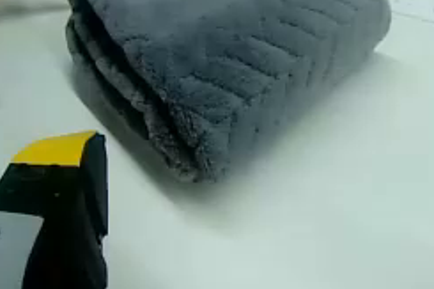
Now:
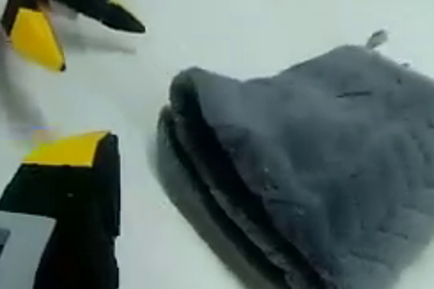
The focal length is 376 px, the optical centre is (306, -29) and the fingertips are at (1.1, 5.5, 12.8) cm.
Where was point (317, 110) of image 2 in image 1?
out of view
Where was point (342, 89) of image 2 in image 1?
out of view
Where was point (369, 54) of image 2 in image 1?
out of view
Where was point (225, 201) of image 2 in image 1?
[105, 65]
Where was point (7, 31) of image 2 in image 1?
out of view
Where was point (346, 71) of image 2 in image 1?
out of view
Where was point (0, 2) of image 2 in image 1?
out of view
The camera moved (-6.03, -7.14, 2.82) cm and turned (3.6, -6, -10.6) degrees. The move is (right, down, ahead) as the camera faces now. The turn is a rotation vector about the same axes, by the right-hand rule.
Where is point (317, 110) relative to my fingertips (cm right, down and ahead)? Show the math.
In image 1: out of view, so can't triangulate
Depth ≈ 22.7 cm
Right of the camera ≈ 0.7 cm
Down from the camera ≈ 8.8 cm
From the fingertips = (right, down, depth) - fingertips = (0.7, 8.8, 22.7) - (1.1, 5.5, 12.8) = (-0.4, 3.3, 9.9) cm
Between the fingers? no
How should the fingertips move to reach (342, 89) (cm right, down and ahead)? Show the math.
In image 1: out of view, so can't triangulate
Depth ≈ 26.5 cm
Right of the camera ≈ 2.7 cm
Down from the camera ≈ 8.6 cm
From the fingertips = (right, down, depth) - fingertips = (2.7, 8.6, 26.5) - (1.1, 5.5, 12.8) = (1.6, 3.1, 13.7) cm
Between the fingers? no
